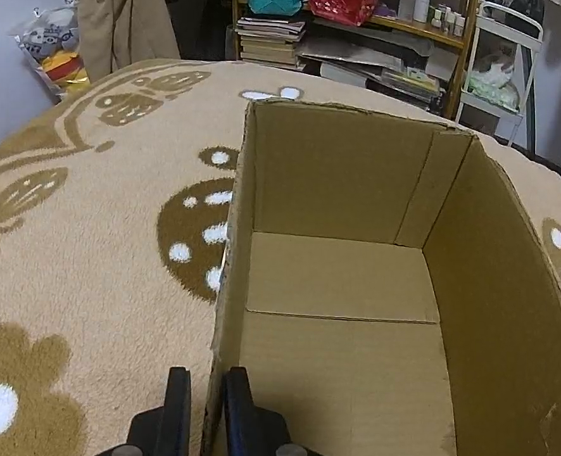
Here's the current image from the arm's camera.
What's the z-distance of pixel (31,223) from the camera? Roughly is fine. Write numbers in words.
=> Twenty-eight centimetres.
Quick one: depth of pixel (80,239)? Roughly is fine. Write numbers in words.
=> Twenty-seven centimetres.
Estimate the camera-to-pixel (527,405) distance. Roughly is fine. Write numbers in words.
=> Fourteen centimetres.
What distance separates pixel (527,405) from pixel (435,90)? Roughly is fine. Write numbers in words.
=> One hundred nine centimetres.
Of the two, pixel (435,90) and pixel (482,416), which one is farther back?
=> Pixel (435,90).
